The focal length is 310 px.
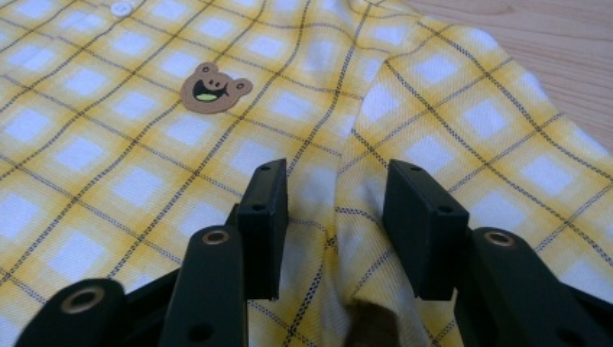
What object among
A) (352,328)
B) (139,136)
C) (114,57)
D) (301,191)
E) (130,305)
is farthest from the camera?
(114,57)

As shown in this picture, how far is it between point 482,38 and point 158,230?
15.8 centimetres

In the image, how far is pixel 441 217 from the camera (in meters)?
0.069

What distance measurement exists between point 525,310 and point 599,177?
10.7 centimetres

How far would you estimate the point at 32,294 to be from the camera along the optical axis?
99 mm

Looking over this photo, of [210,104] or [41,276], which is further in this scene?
[210,104]

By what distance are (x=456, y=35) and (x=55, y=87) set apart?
0.606ft

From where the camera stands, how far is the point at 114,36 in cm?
15.9

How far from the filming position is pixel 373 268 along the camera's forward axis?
86mm

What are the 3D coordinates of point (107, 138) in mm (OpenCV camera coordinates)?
(-82, -15, 129)

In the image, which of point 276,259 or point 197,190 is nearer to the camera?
point 276,259

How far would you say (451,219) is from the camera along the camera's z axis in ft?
0.225

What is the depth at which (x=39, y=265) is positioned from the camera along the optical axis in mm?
104

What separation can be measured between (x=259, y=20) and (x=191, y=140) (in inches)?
3.13

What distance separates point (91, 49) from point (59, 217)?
9.0cm

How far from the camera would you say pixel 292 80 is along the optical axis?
14.5 cm

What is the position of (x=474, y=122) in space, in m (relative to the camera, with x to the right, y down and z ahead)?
(0.072, -0.022, 0.132)

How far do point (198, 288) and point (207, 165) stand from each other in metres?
0.075

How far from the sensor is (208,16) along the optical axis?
167 mm

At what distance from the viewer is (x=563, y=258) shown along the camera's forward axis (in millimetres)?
105

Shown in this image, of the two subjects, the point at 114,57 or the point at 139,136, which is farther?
the point at 114,57

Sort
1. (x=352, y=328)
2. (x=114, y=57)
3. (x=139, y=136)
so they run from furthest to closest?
1. (x=114, y=57)
2. (x=139, y=136)
3. (x=352, y=328)

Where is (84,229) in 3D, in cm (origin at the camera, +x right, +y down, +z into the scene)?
(-7.8, 1.9, 11.0)
